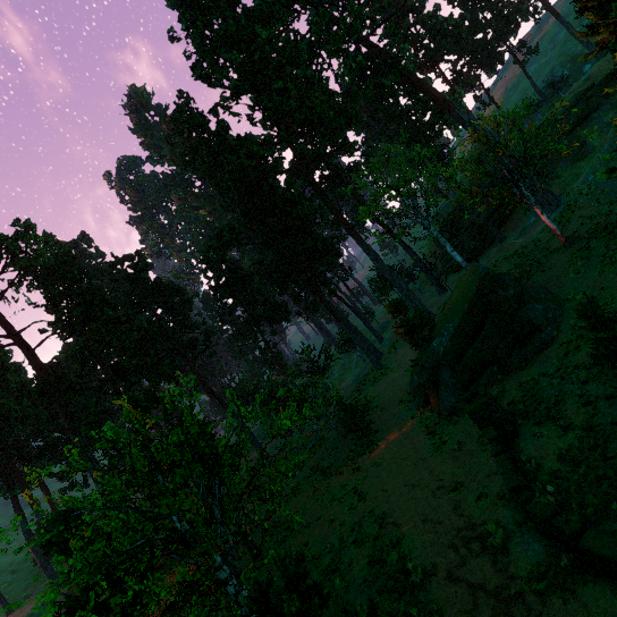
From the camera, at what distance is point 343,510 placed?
19.5 metres

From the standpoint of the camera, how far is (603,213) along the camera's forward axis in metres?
25.4

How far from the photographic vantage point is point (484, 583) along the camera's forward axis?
10.7 metres

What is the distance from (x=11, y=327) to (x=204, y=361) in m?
36.5

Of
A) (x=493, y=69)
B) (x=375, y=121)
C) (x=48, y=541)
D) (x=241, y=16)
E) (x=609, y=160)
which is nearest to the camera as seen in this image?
(x=48, y=541)

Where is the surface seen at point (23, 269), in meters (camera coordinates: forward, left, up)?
(41.13, 31.16, 4.38)

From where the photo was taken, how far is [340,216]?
119 ft

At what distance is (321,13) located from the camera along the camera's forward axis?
98.9ft

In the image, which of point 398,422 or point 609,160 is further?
point 609,160

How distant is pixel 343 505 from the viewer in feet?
65.3

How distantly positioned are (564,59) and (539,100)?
10383 millimetres

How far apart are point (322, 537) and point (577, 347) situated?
50.0ft

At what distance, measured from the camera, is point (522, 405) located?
15.9m

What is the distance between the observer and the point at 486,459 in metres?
15.4

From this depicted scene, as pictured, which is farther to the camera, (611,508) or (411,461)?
(411,461)

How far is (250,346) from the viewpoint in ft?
233

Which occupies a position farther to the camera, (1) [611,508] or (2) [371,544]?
(2) [371,544]

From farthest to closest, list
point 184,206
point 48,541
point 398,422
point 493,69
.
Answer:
point 184,206 > point 493,69 > point 398,422 > point 48,541

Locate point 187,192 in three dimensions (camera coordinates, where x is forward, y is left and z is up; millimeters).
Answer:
(76020, 25153, 24412)

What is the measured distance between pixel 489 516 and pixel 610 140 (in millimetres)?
36005

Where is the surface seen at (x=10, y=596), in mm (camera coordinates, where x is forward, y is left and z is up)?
(56185, 42411, -40938)

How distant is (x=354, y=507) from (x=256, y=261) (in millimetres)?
28760

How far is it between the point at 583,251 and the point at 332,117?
23.7 m
